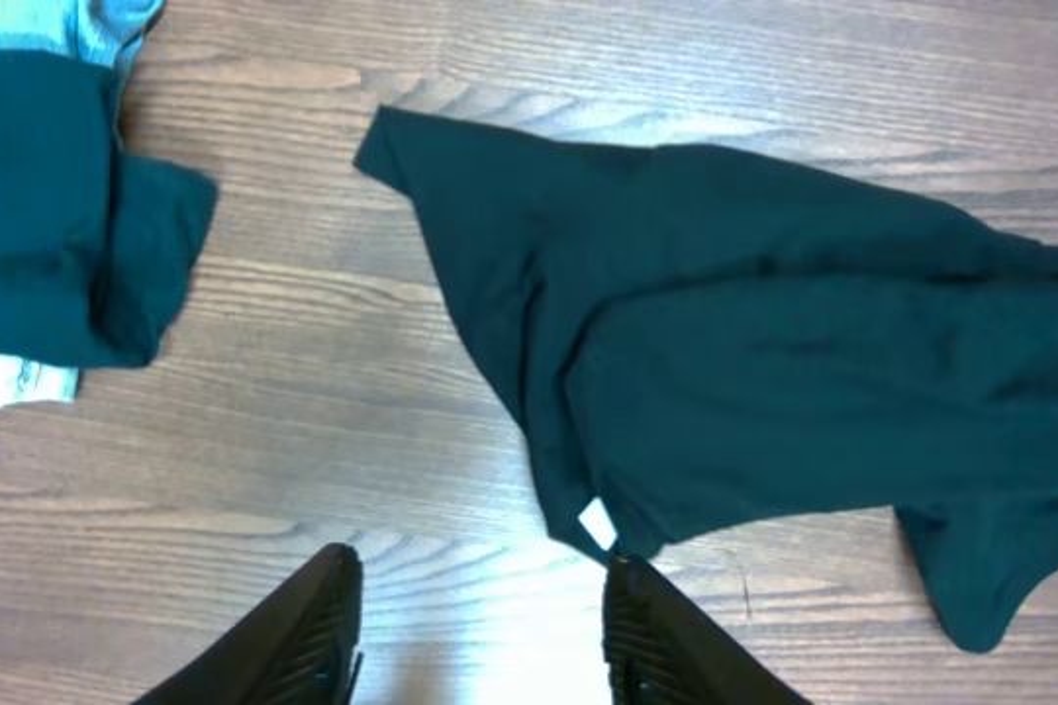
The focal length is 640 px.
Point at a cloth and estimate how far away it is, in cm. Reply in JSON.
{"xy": [36, 232], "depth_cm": 33.1}
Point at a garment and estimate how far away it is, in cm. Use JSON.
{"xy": [770, 343], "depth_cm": 37.6}
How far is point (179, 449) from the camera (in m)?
0.40
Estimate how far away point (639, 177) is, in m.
0.38
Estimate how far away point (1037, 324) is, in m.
0.37
